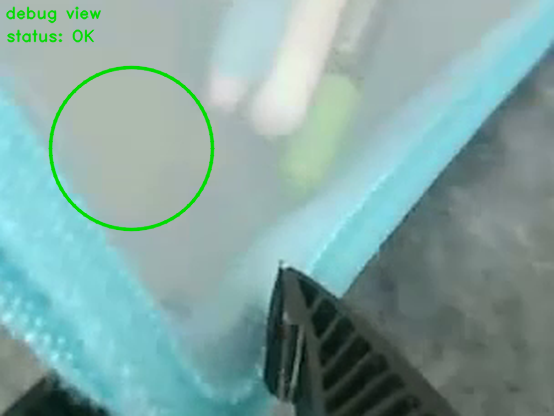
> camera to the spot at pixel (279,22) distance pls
0.154 m
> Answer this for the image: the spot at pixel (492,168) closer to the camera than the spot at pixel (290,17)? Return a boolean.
false
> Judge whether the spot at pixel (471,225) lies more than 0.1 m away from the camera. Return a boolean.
true
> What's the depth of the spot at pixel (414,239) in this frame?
0.207 m
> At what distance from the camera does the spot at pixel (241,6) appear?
0.147 m
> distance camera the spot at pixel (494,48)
0.195 m
